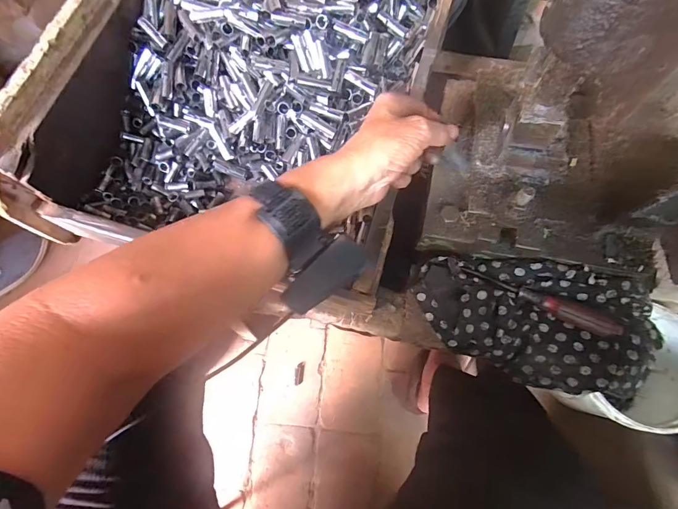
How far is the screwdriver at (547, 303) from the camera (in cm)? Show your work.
Edges: (461, 267), (622, 334)
Physical size across the line of sight ~ 17.7 cm
Apparent size = sqrt((622 - 461)**2 + (334 - 267)**2) = 174 px
Focal length ~ 360 px
Depth = focal length * physical size / apparent size = 360 * 17.7 / 174 = 36.6 cm
